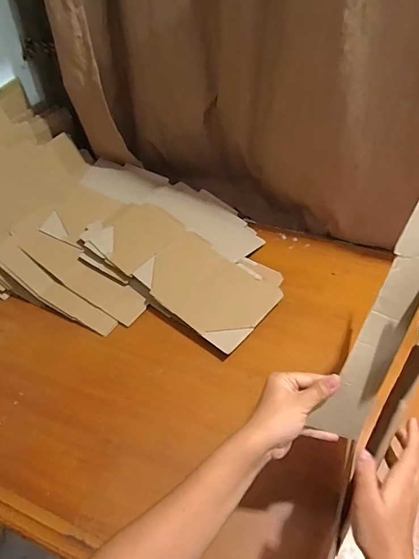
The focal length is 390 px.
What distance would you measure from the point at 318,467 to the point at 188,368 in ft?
0.86

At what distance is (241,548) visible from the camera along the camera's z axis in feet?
1.67

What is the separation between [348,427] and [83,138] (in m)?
0.94

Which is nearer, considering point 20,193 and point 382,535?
point 382,535

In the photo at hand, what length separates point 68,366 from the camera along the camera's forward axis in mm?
715

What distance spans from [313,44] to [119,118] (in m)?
0.55

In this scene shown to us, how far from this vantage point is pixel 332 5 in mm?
579

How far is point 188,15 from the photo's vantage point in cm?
79.4

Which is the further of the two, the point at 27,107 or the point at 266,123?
the point at 27,107

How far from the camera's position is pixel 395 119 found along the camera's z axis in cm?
68.8

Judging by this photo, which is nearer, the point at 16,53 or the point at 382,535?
the point at 382,535

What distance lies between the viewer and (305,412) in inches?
15.51

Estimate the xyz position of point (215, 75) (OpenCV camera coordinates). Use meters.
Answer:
(0.013, -0.449, 0.856)

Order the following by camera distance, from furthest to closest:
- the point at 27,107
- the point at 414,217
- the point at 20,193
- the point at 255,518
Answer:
the point at 27,107 > the point at 20,193 > the point at 255,518 > the point at 414,217

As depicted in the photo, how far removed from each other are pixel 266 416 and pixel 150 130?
2.766 ft

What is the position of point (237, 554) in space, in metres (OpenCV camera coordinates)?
(0.036, 0.355, 0.503)

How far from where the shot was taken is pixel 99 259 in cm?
84.5

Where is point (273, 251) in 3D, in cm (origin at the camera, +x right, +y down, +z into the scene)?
(15.0, -6.5, 91.6)

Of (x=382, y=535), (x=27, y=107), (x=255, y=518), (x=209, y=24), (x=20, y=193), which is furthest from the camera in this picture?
(x=27, y=107)

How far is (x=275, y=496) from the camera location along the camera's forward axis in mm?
553

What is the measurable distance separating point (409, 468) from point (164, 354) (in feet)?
1.46

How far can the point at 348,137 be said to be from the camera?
73.4 cm

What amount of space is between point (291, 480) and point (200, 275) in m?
0.42
